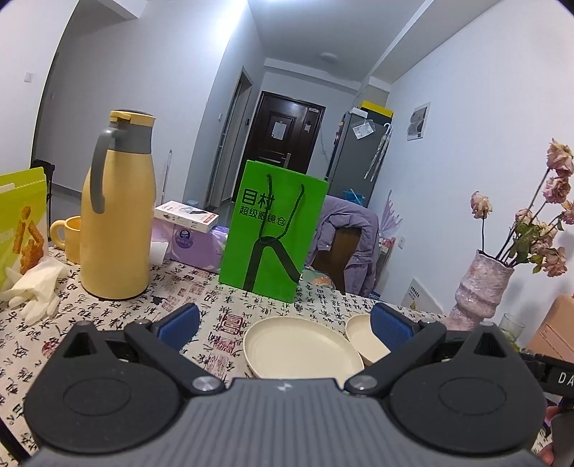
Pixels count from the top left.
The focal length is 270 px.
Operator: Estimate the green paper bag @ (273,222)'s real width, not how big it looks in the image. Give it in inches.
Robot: Roughly 6.8 in.
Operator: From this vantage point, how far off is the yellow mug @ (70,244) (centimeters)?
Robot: 43.6 cm from the camera.
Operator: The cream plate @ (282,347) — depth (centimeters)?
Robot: The camera is 43.9 cm from the cream plate @ (282,347).
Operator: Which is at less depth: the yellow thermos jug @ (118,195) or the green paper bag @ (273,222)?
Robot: The nearer one is the yellow thermos jug.
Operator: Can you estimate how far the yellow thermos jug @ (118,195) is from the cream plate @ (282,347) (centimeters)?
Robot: Roughly 36.9 cm in a straight line.
